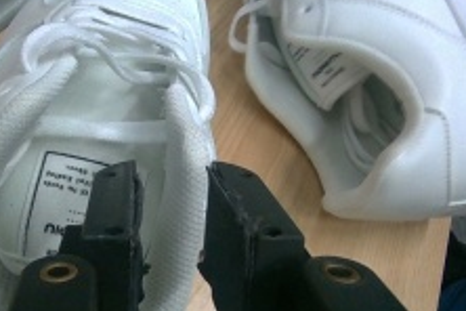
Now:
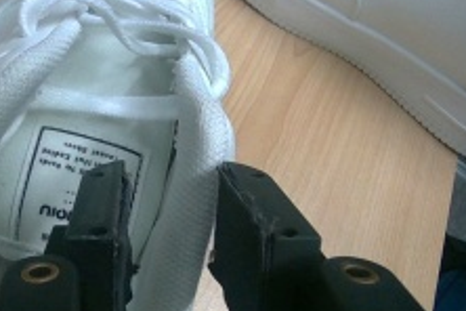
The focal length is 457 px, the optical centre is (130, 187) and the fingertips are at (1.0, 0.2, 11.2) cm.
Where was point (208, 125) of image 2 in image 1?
[193, 148]
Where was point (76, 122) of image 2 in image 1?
[77, 147]
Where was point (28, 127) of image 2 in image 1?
[33, 151]
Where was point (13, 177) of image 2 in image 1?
[20, 198]
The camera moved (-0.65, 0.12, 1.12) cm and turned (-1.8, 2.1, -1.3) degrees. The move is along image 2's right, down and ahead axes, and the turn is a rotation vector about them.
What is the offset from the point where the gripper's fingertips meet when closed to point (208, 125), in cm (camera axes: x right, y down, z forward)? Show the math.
Match in image 1: (193, 148)
Lens distortion: small
Corrected for the turn = (193, 148) rotated by (1.8, -2.1, 1.3) degrees = (177, 135)
Disparity in x = 177 - 208 = -31 px
Pixels from centre = 177 - 130 = 47 px
Depth = (focal length * move right - pixels from centre * move ahead) / disparity = (457 * (-0.65) - 47 * 1.12) / (-31) = (-297.05 - 52.64) / (-31) = -349.69 / (-31) = 11.3 cm
Right of the camera = (x - centre x) * depth / focal length = (208 - 130) * 11.3 / 457 = 1.9 cm
Down from the camera = (y - centre y) * depth / focal length = (125 - 187) * 11.3 / 457 = -1.5 cm
From the fingertips = (right, down, depth) - fingertips = (1.9, -1.5, 11.3) - (1.0, 0.2, 11.2) = (0.9, -1.7, 0.1) cm
Between the fingers? maybe
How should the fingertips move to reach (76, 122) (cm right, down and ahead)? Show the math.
Match in image 1: (77, 147)
Lens distortion: small
Corrected for the turn = (77, 147) rotated by (1.8, -2.1, 1.3) degrees = (61, 131)
Disparity in x = 61 - 76 = -15 px
Pixels from centre = 61 - 130 = -69 px
Depth = (focal length * move right - pixels from centre * move ahead) / disparity = (457 * (-0.65) - (-69) * 1.12) / (-15) = (-297.05 - (-77.28)) / (-15) = -219.77 / (-15) = 14.7 cm
Right of the camera = (x - centre x) * depth / focal length = (76 - 130) * 14.7 / 457 = -1.7 cm
Down from the camera = (y - centre y) * depth / focal length = (122 - 187) * 14.7 / 457 = -2.1 cm
From the fingertips = (right, down, depth) - fingertips = (-1.7, -2.1, 14.7) - (1.0, 0.2, 11.2) = (-2.7, -2.3, 3.5) cm
Between the fingers? no
